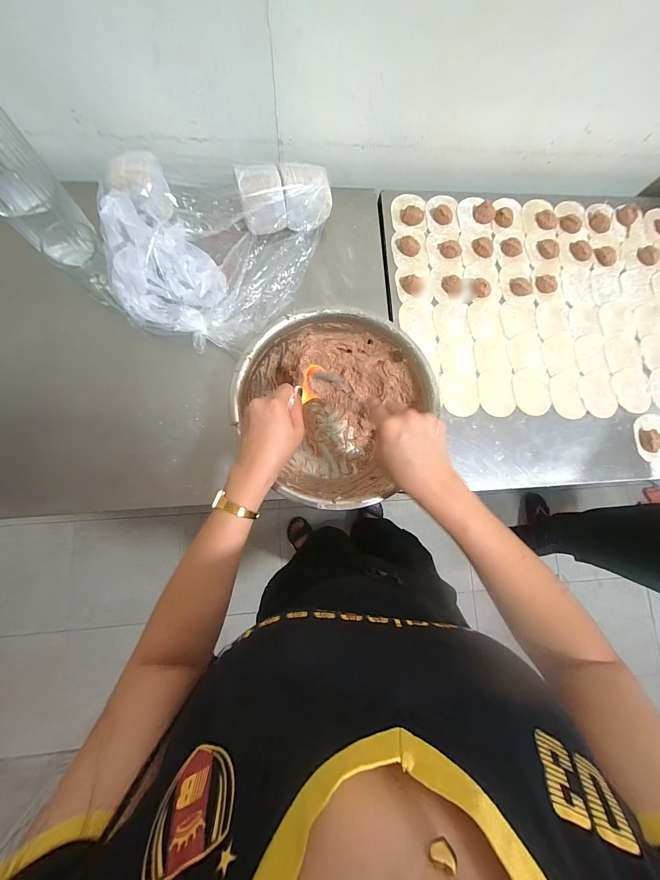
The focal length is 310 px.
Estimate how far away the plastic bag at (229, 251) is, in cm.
52.3
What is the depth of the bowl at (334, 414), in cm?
49.3
